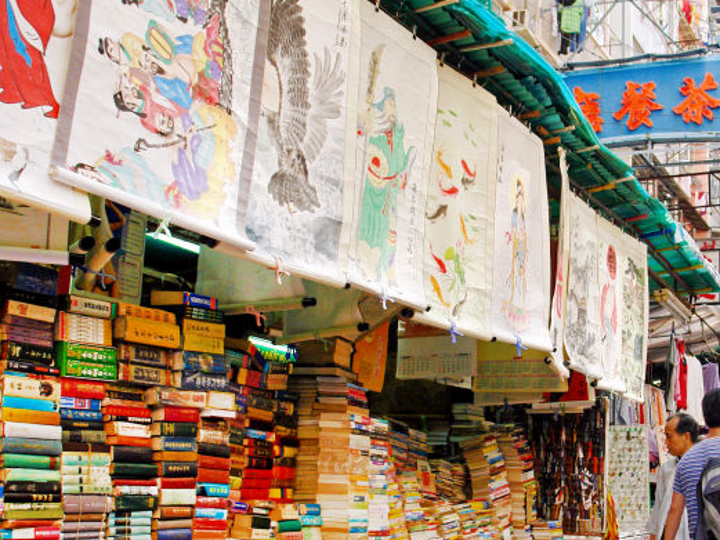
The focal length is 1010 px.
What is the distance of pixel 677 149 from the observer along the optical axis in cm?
2044

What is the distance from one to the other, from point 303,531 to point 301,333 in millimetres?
1137

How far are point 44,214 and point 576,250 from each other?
5.07 metres

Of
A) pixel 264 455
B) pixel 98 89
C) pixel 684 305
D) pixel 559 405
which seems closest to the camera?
pixel 98 89

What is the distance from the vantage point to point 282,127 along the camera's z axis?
4.55 metres

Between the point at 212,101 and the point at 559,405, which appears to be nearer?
the point at 212,101

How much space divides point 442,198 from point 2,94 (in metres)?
3.10

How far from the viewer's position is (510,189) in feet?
22.3

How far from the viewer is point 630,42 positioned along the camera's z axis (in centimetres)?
2145

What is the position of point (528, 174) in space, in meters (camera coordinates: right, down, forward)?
(1.19, -0.67, 7.08)

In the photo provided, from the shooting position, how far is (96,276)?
15.8ft

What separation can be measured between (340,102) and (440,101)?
4.21 feet

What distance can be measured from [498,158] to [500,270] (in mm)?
732

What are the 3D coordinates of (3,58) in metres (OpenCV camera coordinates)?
(-1.06, -0.64, 3.35)

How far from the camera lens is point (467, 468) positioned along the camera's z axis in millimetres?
8498

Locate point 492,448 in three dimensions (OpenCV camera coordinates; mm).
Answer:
(1142, 1539, 8603)

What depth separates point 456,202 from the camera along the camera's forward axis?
241 inches

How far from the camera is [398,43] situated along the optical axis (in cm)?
553

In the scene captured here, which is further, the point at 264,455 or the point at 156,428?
the point at 264,455

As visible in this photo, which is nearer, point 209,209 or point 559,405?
point 209,209

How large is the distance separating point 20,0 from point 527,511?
669cm

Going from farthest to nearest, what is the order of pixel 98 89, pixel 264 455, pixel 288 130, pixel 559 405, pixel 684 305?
pixel 684 305, pixel 559 405, pixel 264 455, pixel 288 130, pixel 98 89

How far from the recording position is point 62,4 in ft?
11.8
